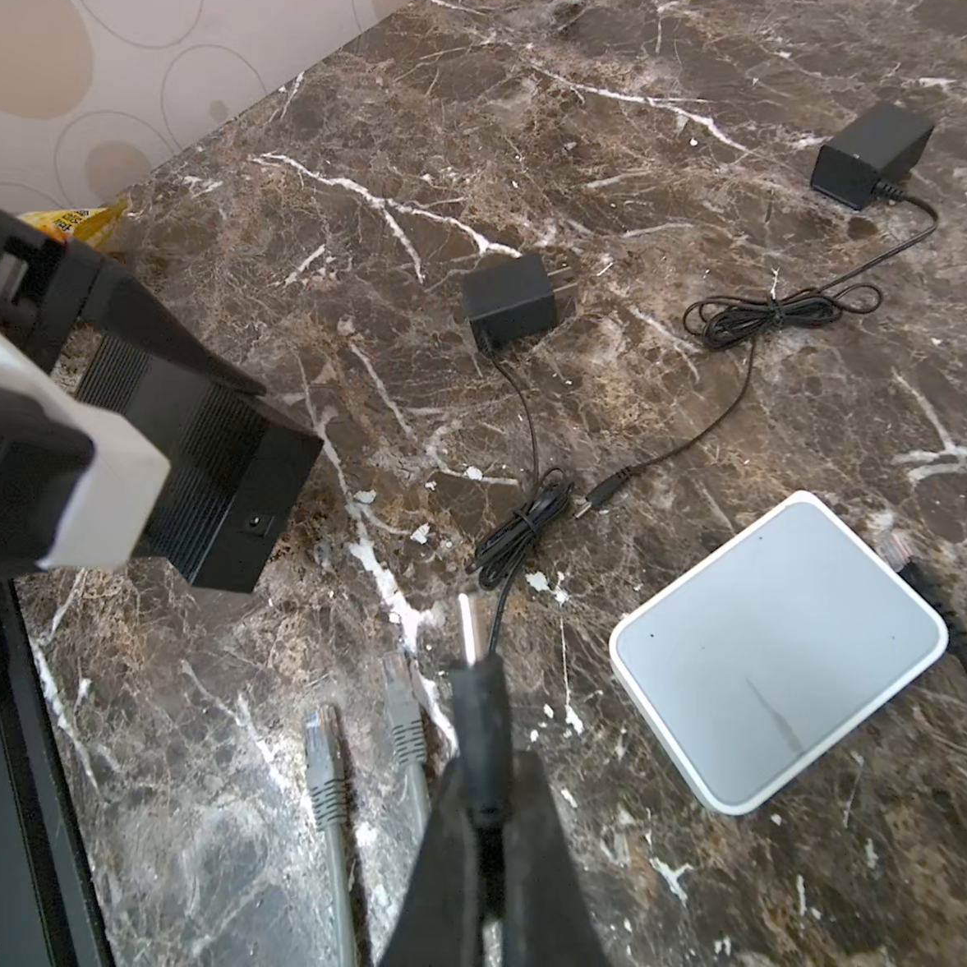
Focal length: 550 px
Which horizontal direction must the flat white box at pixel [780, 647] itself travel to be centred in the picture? Left
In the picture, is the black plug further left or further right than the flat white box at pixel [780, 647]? Left
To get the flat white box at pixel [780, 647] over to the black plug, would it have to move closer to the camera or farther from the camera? Closer
